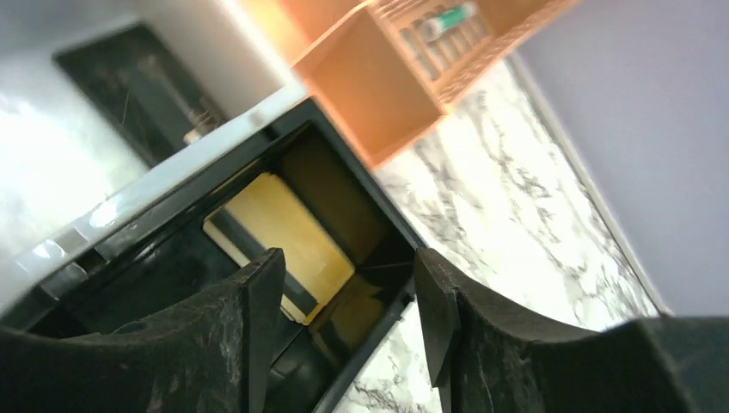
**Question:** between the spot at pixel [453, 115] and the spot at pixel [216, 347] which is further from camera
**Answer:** The spot at pixel [453, 115]

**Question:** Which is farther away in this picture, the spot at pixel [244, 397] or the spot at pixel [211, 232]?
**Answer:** The spot at pixel [211, 232]

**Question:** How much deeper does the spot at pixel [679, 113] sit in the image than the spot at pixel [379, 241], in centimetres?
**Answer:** Approximately 18.1 cm

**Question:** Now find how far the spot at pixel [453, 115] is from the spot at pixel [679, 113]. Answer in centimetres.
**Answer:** Approximately 26.1 cm

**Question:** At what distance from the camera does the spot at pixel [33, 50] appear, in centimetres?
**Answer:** Approximately 19.3 cm

